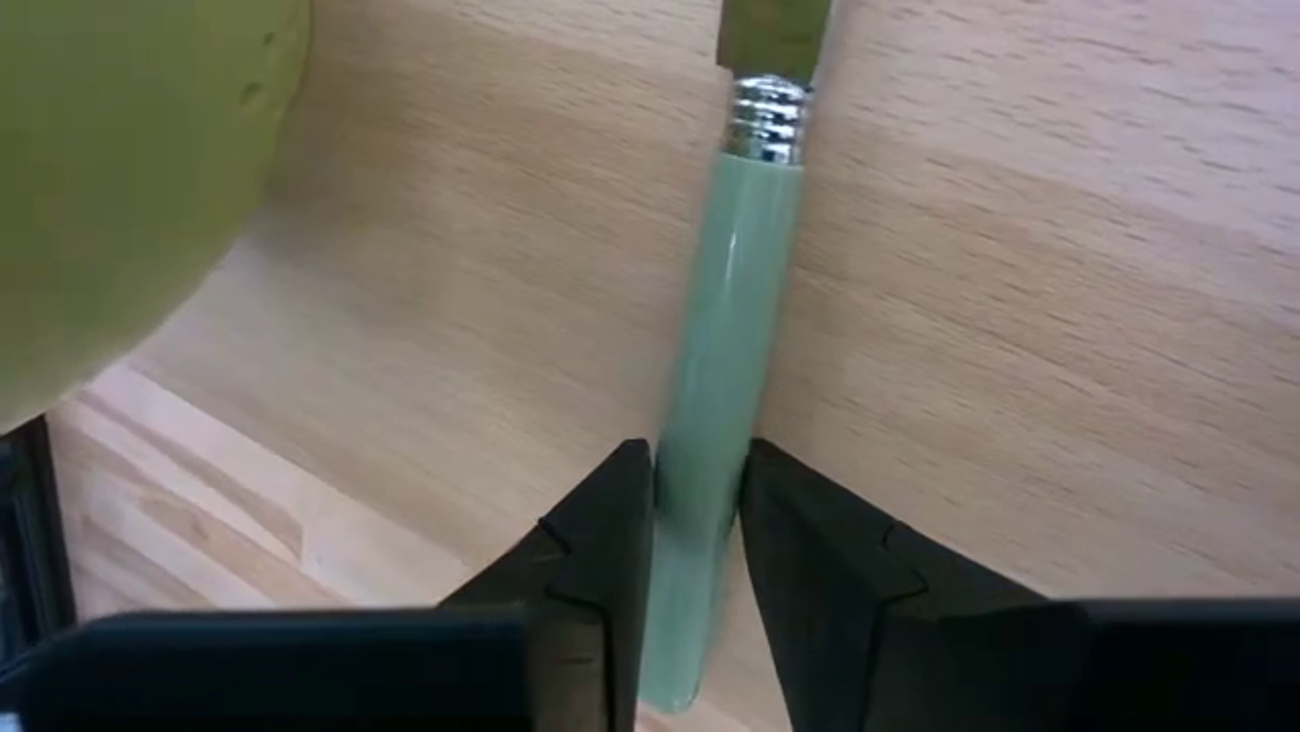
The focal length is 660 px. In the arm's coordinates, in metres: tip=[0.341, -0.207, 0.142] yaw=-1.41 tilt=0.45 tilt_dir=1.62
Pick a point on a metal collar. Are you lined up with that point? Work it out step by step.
Metal collar: pixel (770, 110)
Where the gripper would land: (709, 474)
Gap right in the picture ~ 0.009 m
Gap up in the picture ~ 0.055 m
Picture right, in the arm's axes = (cos(yaw), sin(yaw)) = (cos(-1.41), sin(-1.41)) = (0.160, -0.987)
Picture up, in the arm's axes = (-sin(yaw), cos(yaw)) = (0.987, 0.160)
Move = gap right * picture right + gap up * picture up = 0.009 * (0.160, -0.987) + 0.055 * (0.987, 0.160) = (0.056, 0.000) m
Goal = tip + move = (0.341, -0.207) + (0.056, 0.000) = (0.397, -0.207) m
Distance to move = sqrt(0.056**2 + 0.000**2) = 0.056 m
Lined up (within 0.02 m)? 0.056 >= 0.02, so no
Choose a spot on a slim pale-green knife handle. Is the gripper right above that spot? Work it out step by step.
Slim pale-green knife handle: pixel (736, 306)
Where the gripper would land: (709, 474)
Gap right in the picture ~ 0.006 m
Gap up in the picture ~ 0.031 m
Picture right, in the arm's axes = (cos(yaw), sin(yaw)) = (cos(-1.41), sin(-1.41)) = (0.160, -0.987)
Picture up, in the arm's axes = (-sin(yaw), cos(yaw)) = (0.987, 0.160)
Move = gap right * picture right + gap up * picture up = 0.006 * (0.160, -0.987) + 0.031 * (0.987, 0.160) = (0.032, -0.001) m
Goal = tip + move = (0.341, -0.207) + (0.032, -0.001) = (0.373, -0.208) m
Distance to move = sqrt(0.032**2 + (-0.001)**2) = 0.032 m
Lined up (within 0.02 m)? 0.032 >= 0.02, so no
